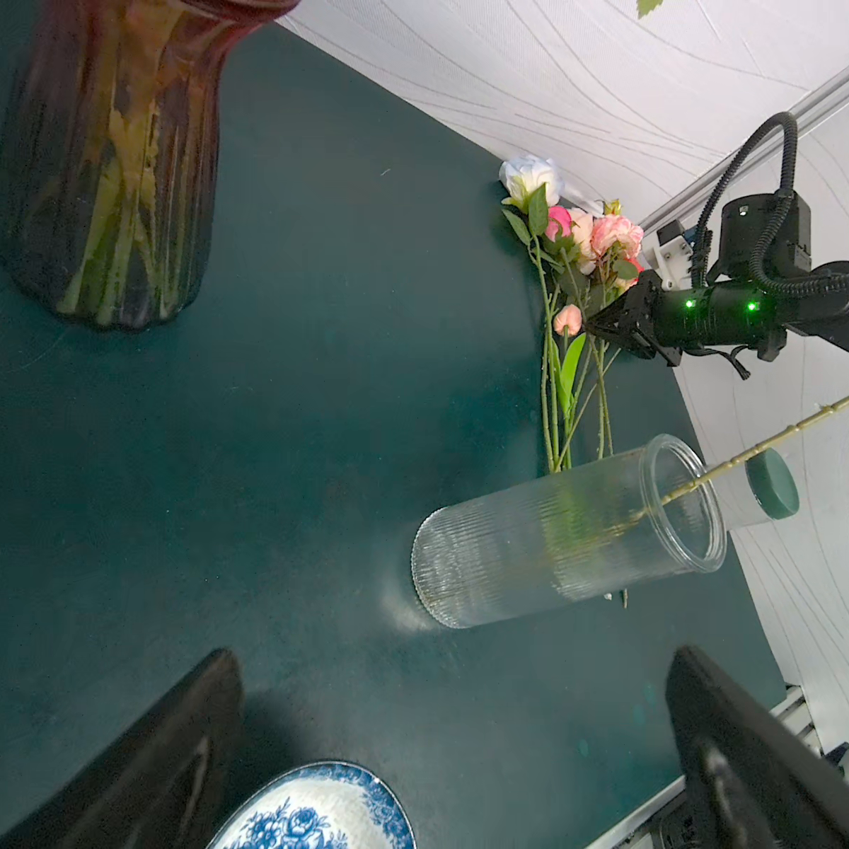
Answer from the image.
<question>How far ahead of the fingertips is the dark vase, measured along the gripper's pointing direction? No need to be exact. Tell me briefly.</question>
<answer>172 mm.</answer>
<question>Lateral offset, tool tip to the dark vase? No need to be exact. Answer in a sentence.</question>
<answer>It's 152 mm to the left.</answer>
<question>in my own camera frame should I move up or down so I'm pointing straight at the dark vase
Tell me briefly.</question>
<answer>Up, in its own frame.</answer>
